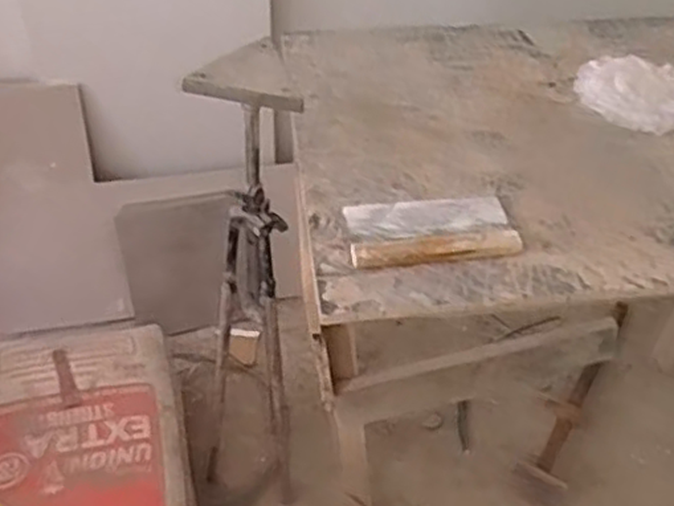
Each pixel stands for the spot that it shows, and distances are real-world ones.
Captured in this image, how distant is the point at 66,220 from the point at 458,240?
119.5cm

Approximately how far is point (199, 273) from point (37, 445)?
590mm

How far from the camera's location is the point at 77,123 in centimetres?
172.3

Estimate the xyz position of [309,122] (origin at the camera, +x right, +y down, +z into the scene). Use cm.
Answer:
(-3.8, -18.1, 107.8)

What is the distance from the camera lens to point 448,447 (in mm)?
1648

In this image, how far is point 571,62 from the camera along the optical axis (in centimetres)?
118.4

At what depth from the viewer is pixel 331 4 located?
1.64 m

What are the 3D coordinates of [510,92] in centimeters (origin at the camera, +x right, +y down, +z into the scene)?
(25.6, -23.7, 113.7)

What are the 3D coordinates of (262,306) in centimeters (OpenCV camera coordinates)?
(-11.5, 8.3, 120.5)

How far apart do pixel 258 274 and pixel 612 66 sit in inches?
24.47

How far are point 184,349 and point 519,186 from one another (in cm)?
108.3

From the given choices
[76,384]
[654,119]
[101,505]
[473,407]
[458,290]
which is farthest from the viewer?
[473,407]

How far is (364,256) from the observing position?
89.2cm

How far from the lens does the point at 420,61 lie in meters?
1.19

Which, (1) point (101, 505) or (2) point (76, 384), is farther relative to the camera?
(2) point (76, 384)

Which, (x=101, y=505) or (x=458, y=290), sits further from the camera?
(x=101, y=505)

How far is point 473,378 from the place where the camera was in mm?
1098

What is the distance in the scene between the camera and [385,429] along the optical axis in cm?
166.7

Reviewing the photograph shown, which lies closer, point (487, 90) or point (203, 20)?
point (487, 90)

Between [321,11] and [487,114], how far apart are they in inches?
26.10

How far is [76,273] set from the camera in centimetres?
190.5

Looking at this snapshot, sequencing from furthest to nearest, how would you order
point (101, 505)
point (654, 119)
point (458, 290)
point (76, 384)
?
point (76, 384), point (101, 505), point (654, 119), point (458, 290)

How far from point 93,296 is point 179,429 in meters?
0.60
